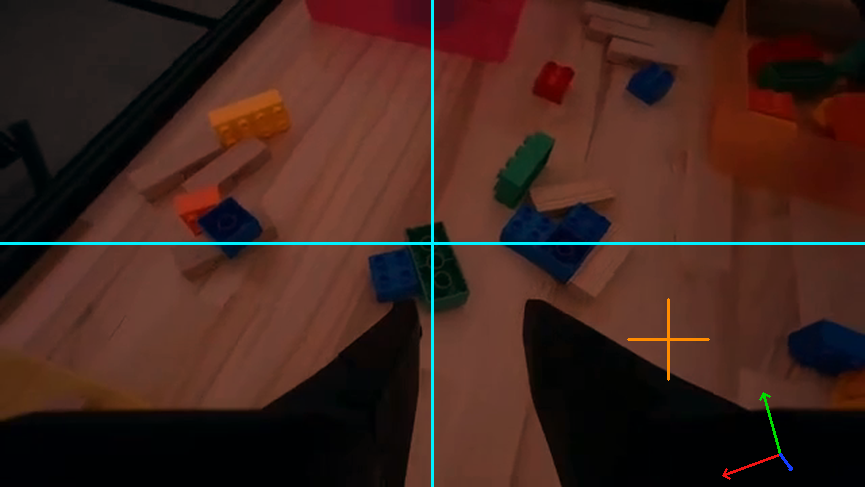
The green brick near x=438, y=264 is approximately 3.1 cm in width.
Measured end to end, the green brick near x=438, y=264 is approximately 6.8 cm.
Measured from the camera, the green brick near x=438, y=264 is 32.9 cm away.
